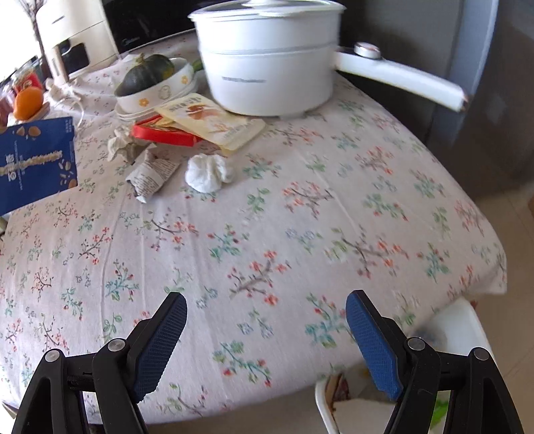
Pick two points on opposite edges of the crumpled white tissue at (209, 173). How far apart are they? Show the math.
Real size ≈ 4.8 cm
Edge pixels: (209, 193), (210, 154)
Apparent size = √((210 - 209)² + (193 - 154)²) = 39 px
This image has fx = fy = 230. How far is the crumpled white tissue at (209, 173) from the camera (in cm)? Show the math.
Depth = focal length · real size / apparent size = 230 · 4.8 / 39 = 28.3 cm
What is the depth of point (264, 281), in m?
0.209
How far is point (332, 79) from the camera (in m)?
0.304
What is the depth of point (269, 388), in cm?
15.4
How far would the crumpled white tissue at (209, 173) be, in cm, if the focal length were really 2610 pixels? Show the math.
Depth = focal length · real size / apparent size = 2610 · 4.8 / 39 = 321.2 cm
